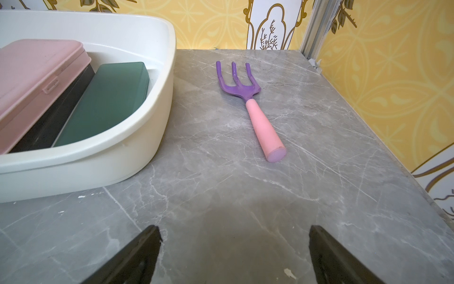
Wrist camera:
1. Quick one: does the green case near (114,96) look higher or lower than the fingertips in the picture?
higher
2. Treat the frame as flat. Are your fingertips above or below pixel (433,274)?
above
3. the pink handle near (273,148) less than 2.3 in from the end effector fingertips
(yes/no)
no
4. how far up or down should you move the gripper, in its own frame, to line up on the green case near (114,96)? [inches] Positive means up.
1.7
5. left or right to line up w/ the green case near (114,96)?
left
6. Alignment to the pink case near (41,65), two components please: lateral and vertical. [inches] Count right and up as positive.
[-9.3, 3.1]
